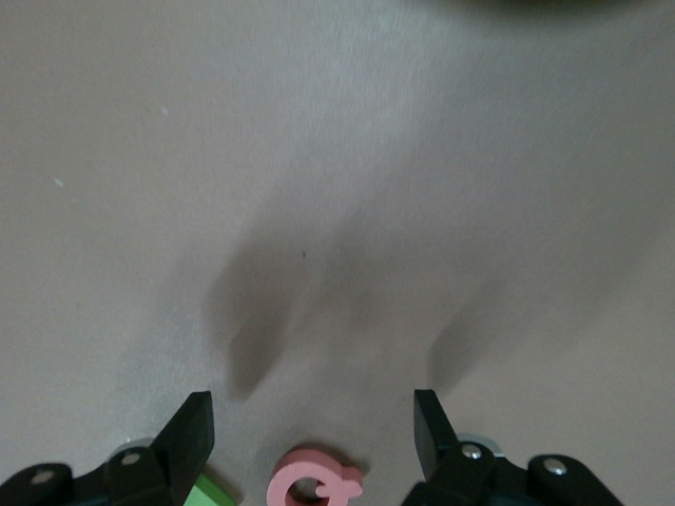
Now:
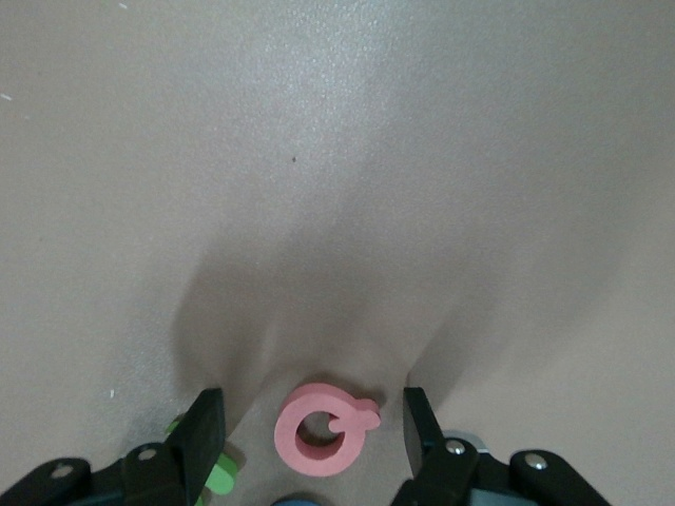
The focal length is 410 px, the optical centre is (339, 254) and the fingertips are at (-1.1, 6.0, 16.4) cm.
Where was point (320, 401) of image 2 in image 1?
[309, 468]
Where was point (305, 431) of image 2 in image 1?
[295, 490]
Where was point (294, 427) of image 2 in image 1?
[285, 489]
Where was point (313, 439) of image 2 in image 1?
[302, 497]
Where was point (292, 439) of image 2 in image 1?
[282, 499]
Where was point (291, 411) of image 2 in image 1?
[283, 474]
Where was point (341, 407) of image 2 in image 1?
[328, 475]
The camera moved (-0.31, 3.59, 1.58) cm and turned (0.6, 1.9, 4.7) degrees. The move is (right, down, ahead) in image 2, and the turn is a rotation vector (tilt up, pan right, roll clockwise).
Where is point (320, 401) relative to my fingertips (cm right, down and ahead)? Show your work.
Same point in image 1: (309, 468)
Lens distortion: small
With the camera's turn undone = (309, 468) rotated by (-0.6, -1.9, -4.7) degrees = (313, 476)
Shift in y = 476 - 401 = 75 px
Pixels from centre = 476 - 254 = 222 px
Depth = (focal length * move down - pixels from centre * move ahead) / shift = (410 * 3.59 - 222 * 1.58) / 75 = (1471.9 - 350.76) / 75 = 1121.14 / 75 = 14.9 cm
Right of the camera = (x - centre x) * depth / focal length = (320 - 339) * 14.9 / 410 = -0.7 cm
Down from the camera = (y - centre y) * depth / focal length = (401 - 254) * 14.9 / 410 = 5.3 cm
Offset = (right, down, depth) - fingertips = (-0.7, 5.3, 14.9) - (-1.1, 6.0, 16.4) = (0.4, -0.7, -1.5) cm
If I closed now, would that point be between the fingertips? yes
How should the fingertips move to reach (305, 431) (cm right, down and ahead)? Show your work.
Same point in image 1: (295, 490)
Lens distortion: small
With the camera's turn undone = (295, 490) rotated by (-0.6, -1.9, -4.7) degrees = (301, 500)
Shift in y = 500 - 431 = 69 px
Pixels from centre = 500 - 254 = 246 px
Depth = (focal length * move down - pixels from centre * move ahead) / shift = (410 * 3.59 - 246 * 1.58) / 69 = (1471.9 - 388.68) / 69 = 1083.22 / 69 = 15.7 cm
Right of the camera = (x - centre x) * depth / focal length = (305 - 339) * 15.7 / 410 = -1.3 cm
Down from the camera = (y - centre y) * depth / focal length = (431 - 254) * 15.7 / 410 = 6.8 cm
Offset = (right, down, depth) - fingertips = (-1.3, 6.8, 15.7) - (-1.1, 6.0, 16.4) = (-0.2, 0.8, -0.7) cm
If I closed now, would that point be between the fingertips? yes
